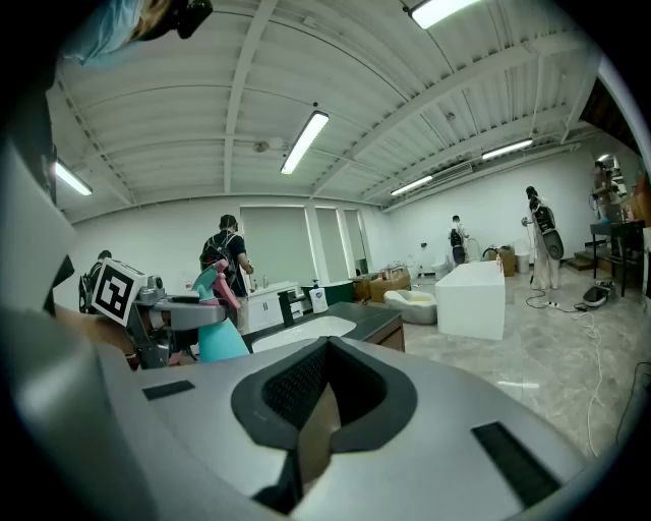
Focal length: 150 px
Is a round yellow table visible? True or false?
False.
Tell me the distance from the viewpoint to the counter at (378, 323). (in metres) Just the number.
0.62
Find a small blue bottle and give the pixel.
Not in this picture.
